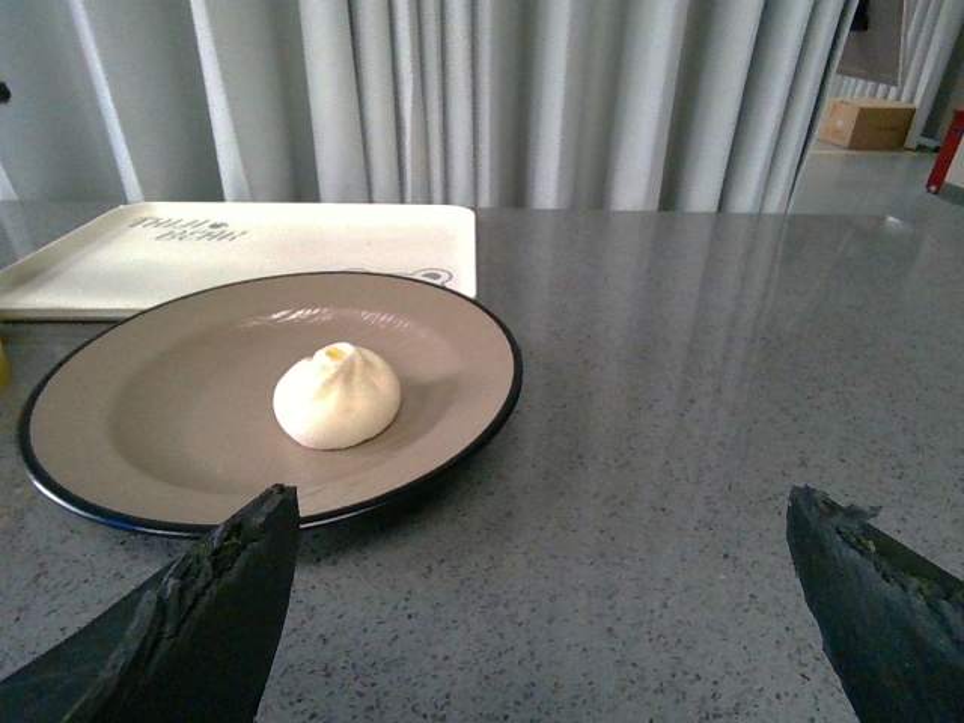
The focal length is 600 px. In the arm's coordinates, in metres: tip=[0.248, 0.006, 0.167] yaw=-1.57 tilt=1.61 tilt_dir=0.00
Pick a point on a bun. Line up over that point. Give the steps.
Bun: pixel (335, 395)
Spot straight below the gripper: below the picture
Error right in the picture ~ -0.074 m
Error up in the picture ~ 0.149 m
Picture right, in the arm's axes = (cos(yaw), sin(yaw)) = (cos(-1.57), sin(-1.57)) = (0.001, -1.000)
Picture up, in the arm's axes = (-sin(yaw), cos(yaw)) = (1.000, 0.001)
Move = error right * picture right + error up * picture up = -0.074 * (0.001, -1.000) + 0.149 * (1.000, 0.001) = (0.149, 0.074) m
Goal = tip + move = (0.248, 0.006) + (0.149, 0.074) = (0.397, 0.080) m
Distance to move = sqrt(0.149**2 + 0.074**2) = 0.166 m
Lined up to begin with (within 0.02 m)? 0.166 >= 0.02, so no
